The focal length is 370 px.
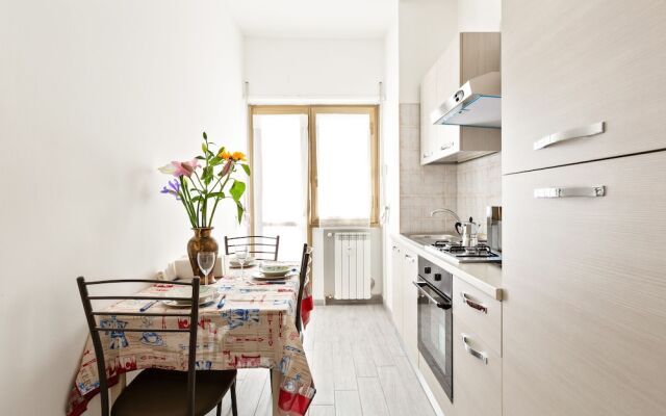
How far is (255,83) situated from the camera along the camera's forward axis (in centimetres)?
420

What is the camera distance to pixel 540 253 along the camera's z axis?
1.08m

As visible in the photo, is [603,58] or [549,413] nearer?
[603,58]

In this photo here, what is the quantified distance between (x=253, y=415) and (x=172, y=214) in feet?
4.20

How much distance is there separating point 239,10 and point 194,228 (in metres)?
2.61

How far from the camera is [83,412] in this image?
142 centimetres

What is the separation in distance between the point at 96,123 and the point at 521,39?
1606 millimetres

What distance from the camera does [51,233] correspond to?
1.26 m

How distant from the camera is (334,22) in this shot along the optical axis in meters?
3.78

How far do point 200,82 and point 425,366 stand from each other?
8.40 feet

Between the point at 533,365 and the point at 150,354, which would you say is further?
the point at 150,354

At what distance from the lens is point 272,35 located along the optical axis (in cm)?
411

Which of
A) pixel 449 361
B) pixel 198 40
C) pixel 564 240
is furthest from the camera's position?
pixel 198 40

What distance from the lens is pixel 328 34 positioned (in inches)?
160

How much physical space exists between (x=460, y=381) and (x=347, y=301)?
2674mm

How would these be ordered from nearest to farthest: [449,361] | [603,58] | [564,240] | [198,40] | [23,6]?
[603,58]
[564,240]
[23,6]
[449,361]
[198,40]

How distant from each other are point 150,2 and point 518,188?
6.82 ft

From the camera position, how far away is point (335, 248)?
421 cm

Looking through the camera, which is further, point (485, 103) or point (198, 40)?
point (198, 40)

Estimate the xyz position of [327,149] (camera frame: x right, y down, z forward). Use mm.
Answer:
(-66, -680, 4277)

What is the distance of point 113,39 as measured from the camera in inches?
65.2

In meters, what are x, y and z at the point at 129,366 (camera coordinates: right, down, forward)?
(-0.74, 0.57, 1.34)

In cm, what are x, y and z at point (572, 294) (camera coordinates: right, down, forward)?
(60, 22, 93)
